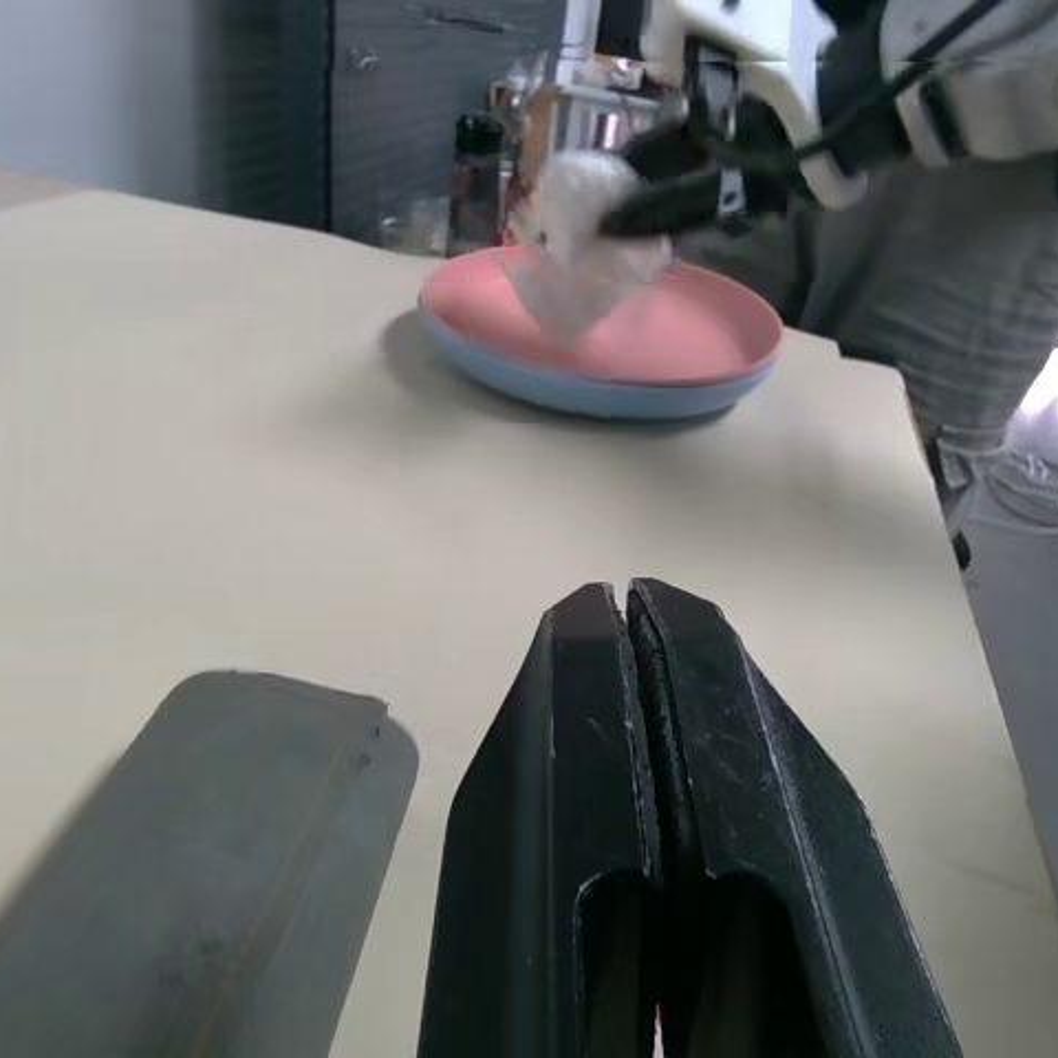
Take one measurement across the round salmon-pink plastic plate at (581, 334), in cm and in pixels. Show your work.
True size ~ 18.5 cm
Edges: (424, 319), (775, 354)
Size in pixels = sqrt((775 - 424)**2 + (354 - 319)**2) = 353 px
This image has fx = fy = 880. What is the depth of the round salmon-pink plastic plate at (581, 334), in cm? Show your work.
Distance = focal length * true size / size in pixels = 880 * 18.5 / 353 = 46.1 cm
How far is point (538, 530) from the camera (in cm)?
32.0
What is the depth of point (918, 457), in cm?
43.5
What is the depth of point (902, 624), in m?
0.308
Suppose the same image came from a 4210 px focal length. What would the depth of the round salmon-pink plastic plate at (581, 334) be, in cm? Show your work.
Distance = focal length * true size / size in pixels = 4210 * 18.5 / 353 = 220.6 cm
